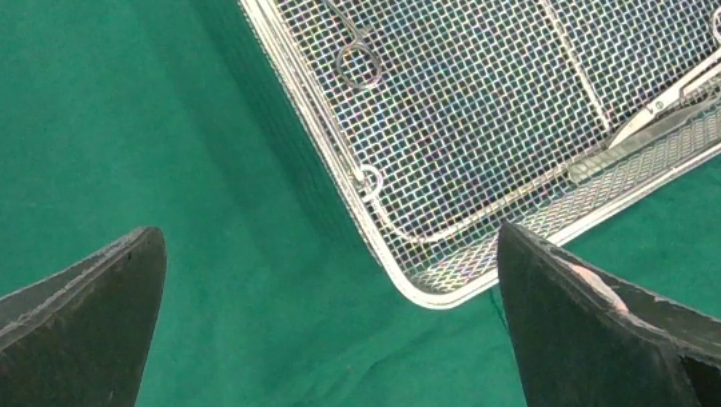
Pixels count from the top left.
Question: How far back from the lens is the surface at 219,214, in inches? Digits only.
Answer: 13.0

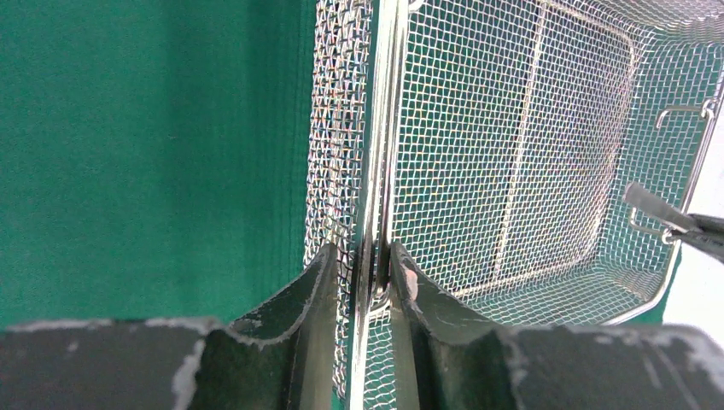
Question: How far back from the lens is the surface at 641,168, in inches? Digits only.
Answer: 13.2

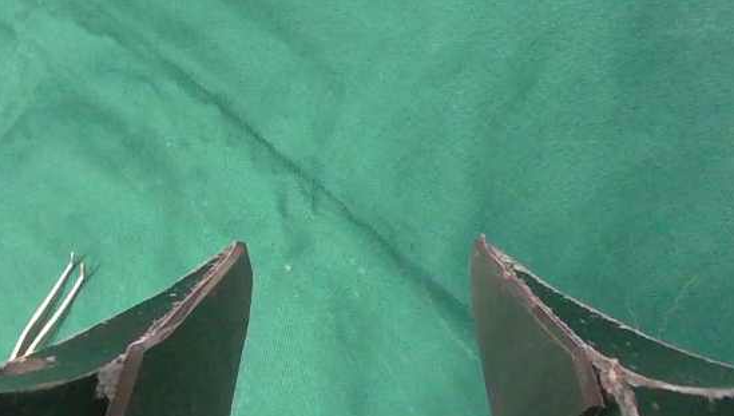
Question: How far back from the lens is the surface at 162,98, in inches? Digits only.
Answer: 10.2

